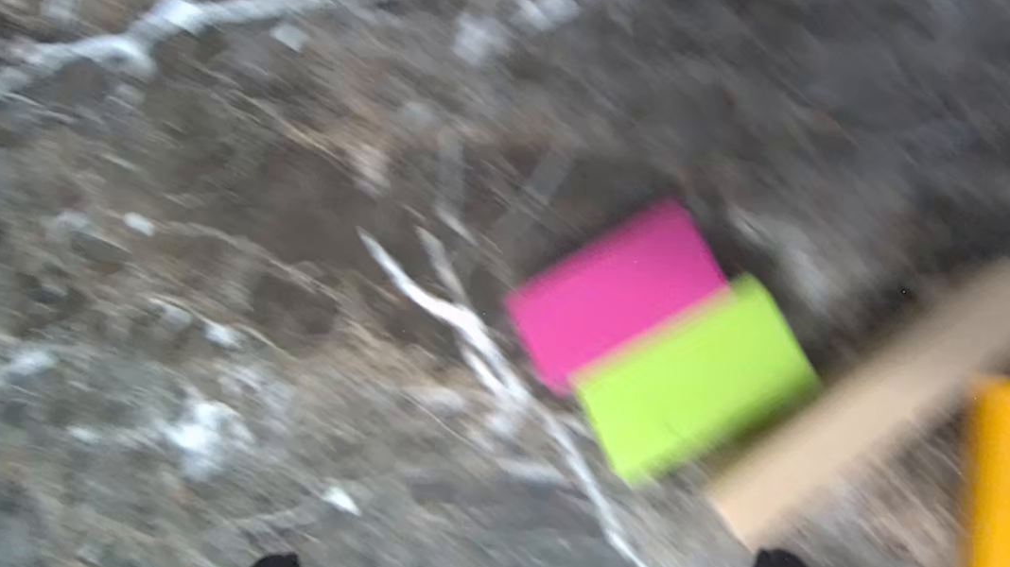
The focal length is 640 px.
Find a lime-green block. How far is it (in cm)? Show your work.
Pixel: (673, 394)
Edges: (597, 438), (787, 327)
Apparent size = sqrt((787 - 597)**2 + (438 - 327)**2) = 220 px
Real size ~ 6.1 cm
Depth = focal length * real size / apparent size = 640 * 6.1 / 220 = 17.7 cm
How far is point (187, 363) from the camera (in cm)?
24.6
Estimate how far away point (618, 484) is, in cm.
19.6
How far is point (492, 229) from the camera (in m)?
0.221
